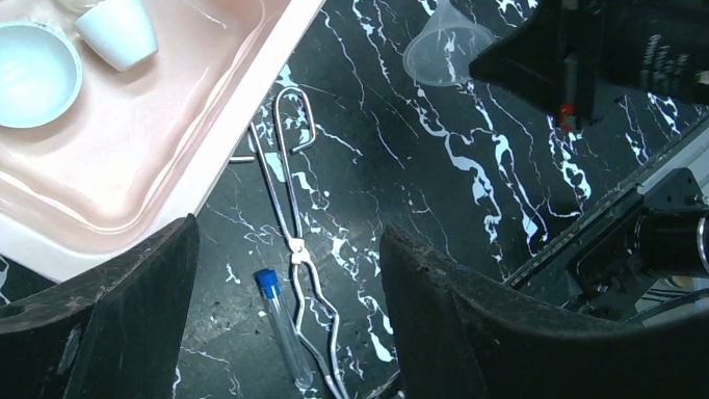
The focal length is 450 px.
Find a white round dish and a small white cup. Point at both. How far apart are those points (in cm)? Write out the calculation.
White round dish: pixel (19, 74), depth: about 26.8 cm
Small white cup: pixel (116, 28), depth: about 26.6 cm
Difference in the image plane: about 6.5 cm
Depth difference = 26.8 - 26.6 = 0.2 cm
Distance = sqrt(difference in the image plane^2 + depth difference^2) = sqrt(6.5^2 + 0.2^2) = 6.5 cm
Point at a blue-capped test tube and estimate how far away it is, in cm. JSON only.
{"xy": [284, 327], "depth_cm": 30.9}
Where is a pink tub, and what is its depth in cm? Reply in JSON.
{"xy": [204, 160], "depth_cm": 16.7}
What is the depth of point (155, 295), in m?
0.106
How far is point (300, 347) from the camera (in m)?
0.313
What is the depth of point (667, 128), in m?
0.474
